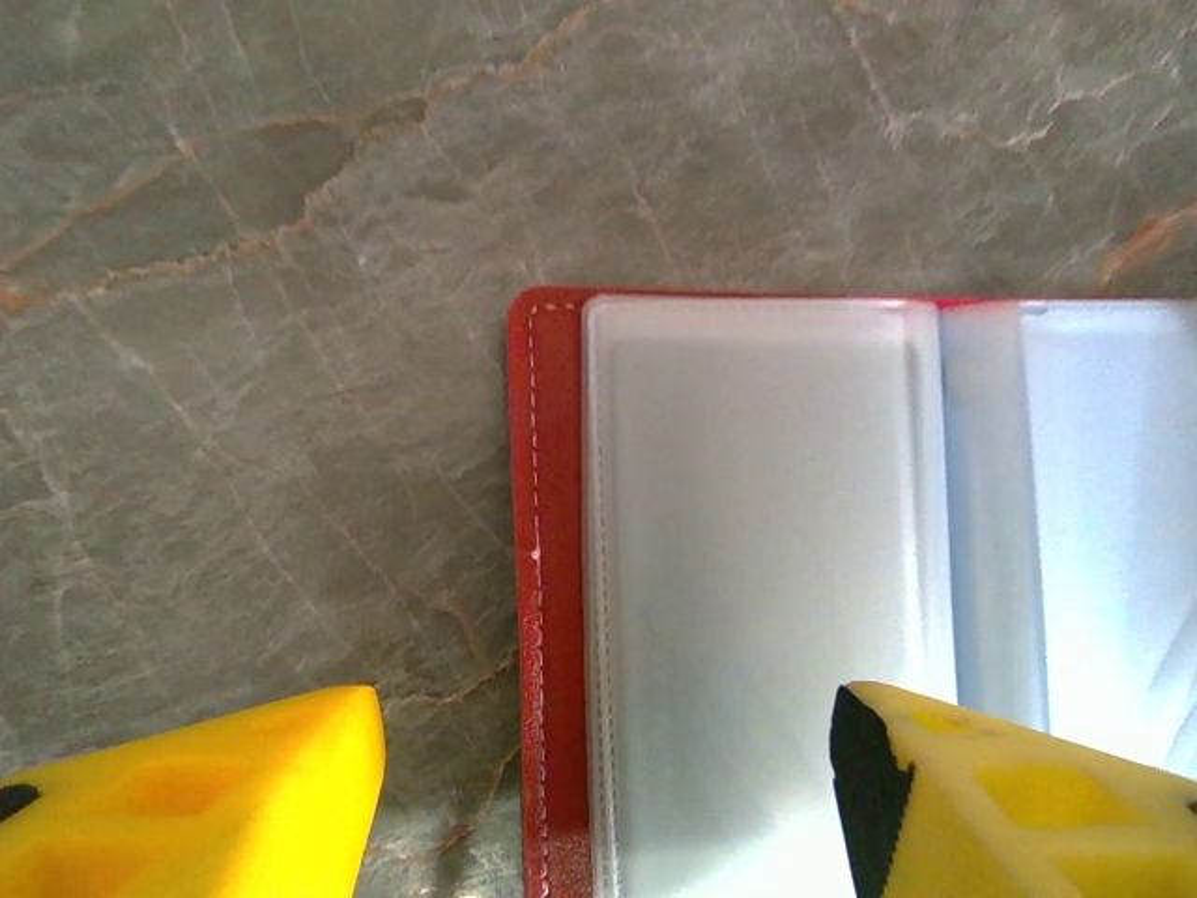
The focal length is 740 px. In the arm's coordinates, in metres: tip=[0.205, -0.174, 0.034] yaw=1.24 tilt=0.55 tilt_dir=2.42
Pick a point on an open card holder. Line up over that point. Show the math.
Open card holder: at (530, 562)
Spot straight below the gripper: (576, 692)
Gap right in the image ≈ -0.007 m
Gap up in the image ≈ 0.020 m
Image right, in the arm's axes = (cos(yaw), sin(yaw)) = (cos(1.24), sin(1.24)) = (0.325, 0.946)
Image up, in the arm's axes = (-sin(yaw), cos(yaw)) = (-0.946, 0.325)
Move = gap right × image right + gap up × image up = -0.007 × (0.325, 0.946) + 0.020 × (-0.946, 0.325) = (-0.021, 0.000) m
Goal = tip + move = (0.205, -0.174) + (-0.021, 0.000) = (0.184, -0.174) m
Length of the move = √((-0.021)² + 0.000²) = 0.021 m
Lined up already (within 0.02 m)? 0.021 ≥ 0.02, so no
